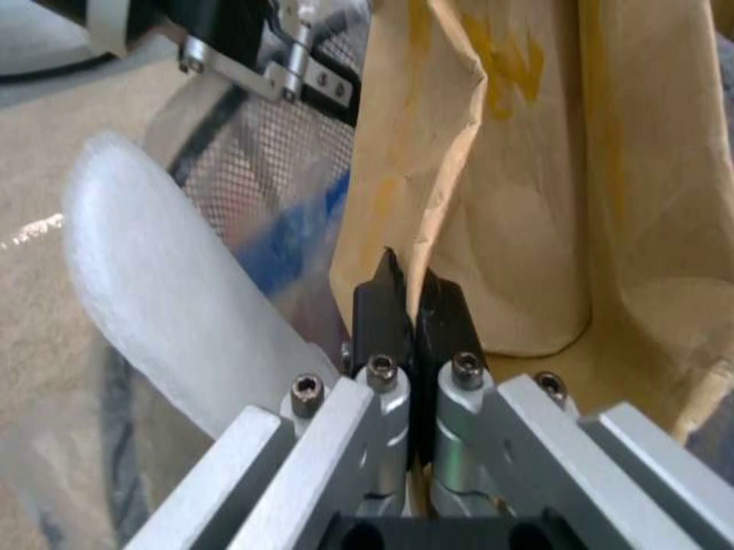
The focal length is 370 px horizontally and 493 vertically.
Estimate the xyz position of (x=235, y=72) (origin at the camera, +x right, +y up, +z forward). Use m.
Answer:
(-0.066, 0.073, 0.184)

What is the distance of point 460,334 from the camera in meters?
0.102

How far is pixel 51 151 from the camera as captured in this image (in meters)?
0.719

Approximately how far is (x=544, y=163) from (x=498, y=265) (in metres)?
0.041

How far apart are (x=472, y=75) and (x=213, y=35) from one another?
0.399ft

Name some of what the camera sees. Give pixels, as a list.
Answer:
- white flat slipper (164,298)

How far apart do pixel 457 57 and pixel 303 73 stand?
0.105 meters

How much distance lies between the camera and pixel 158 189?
0.144 meters

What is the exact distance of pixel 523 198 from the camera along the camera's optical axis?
17.7 centimetres

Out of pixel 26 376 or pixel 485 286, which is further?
pixel 26 376

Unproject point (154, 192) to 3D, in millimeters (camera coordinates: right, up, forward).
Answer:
(-82, 22, 142)

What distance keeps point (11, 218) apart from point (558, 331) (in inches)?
32.72

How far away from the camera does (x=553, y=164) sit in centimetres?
17.1

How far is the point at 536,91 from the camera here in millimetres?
163

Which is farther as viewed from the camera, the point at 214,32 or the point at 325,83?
the point at 325,83

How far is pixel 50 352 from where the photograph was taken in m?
0.468

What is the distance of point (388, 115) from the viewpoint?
15.1 centimetres

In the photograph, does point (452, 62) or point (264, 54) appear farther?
point (264, 54)
